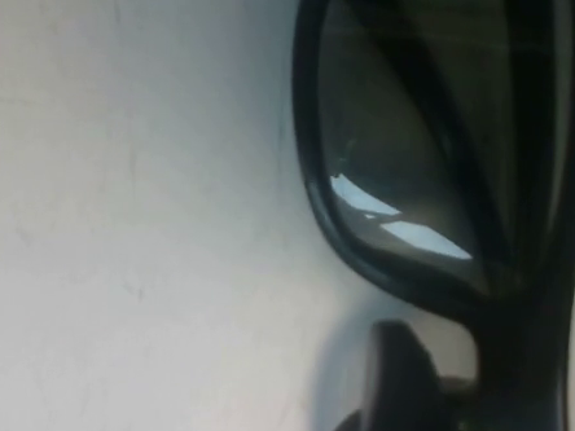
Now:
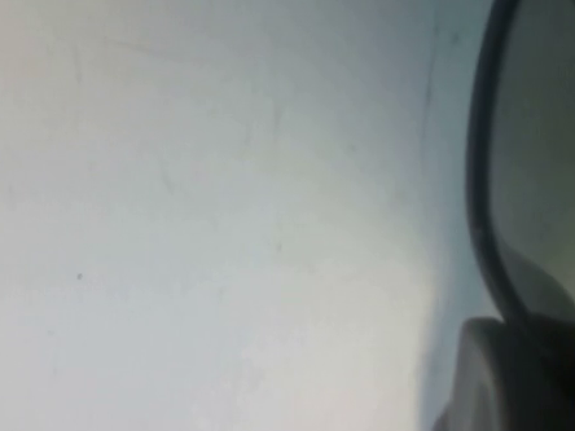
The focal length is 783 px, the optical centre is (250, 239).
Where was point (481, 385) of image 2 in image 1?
on the gripper
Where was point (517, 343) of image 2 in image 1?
on the gripper
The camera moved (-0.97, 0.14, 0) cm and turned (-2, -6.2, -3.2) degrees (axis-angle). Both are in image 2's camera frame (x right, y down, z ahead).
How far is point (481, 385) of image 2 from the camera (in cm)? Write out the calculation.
In image 1: it moves with the camera, so can't triangulate
Depth by eye ≈ 9.7 cm
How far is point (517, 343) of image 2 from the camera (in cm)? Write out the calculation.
In image 1: it moves with the camera, so can't triangulate
Depth by eye ≈ 10.6 cm
